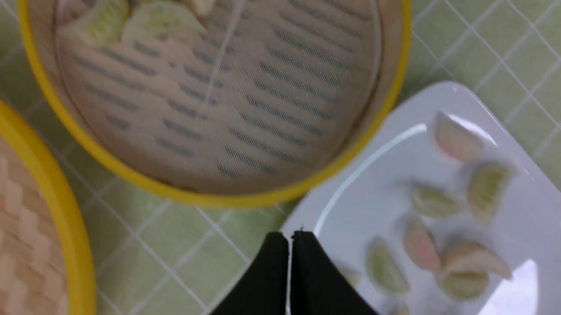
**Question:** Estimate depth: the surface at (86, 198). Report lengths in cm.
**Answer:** 30.8 centimetres

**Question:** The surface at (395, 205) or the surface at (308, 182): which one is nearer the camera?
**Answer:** The surface at (308, 182)

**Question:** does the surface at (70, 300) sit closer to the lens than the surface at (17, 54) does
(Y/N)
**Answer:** Y

